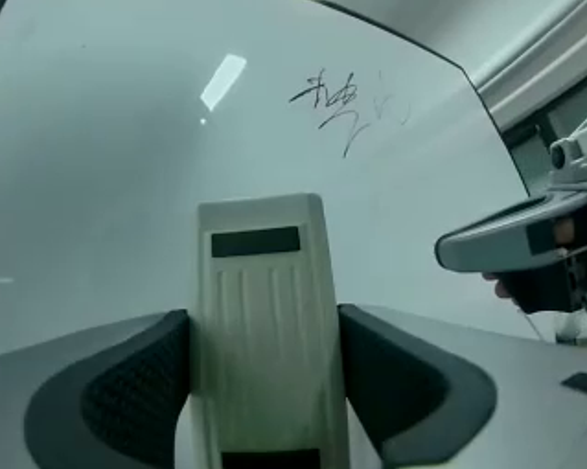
Prompt: Distance to the point at (466, 59) exceeds distance to the eraser at (265, 348) by how much?
Response: 72.5 inches

Prompt: how far away is the point at (438, 228) from the camera in this shot
Response: 15.0 inches

Prompt: Which lies at the greater depth: the point at (243, 170) or the point at (70, 170)?
Response: the point at (243, 170)

Prompt: How far is the point at (466, 59) from the eraser at (265, 348)?
Response: 110.6 inches

Prompt: depth of the point at (98, 35)
Response: 7.3 inches

Prompt: Could you work out the distance between the point at (243, 170) and the point at (26, 258)?
Response: 7.2 inches

Prompt: What depth does the camera see the point at (315, 92) at?
Response: 12.7 inches

Prompt: please estimate depth for the point at (26, 258)
Response: 5.3 inches

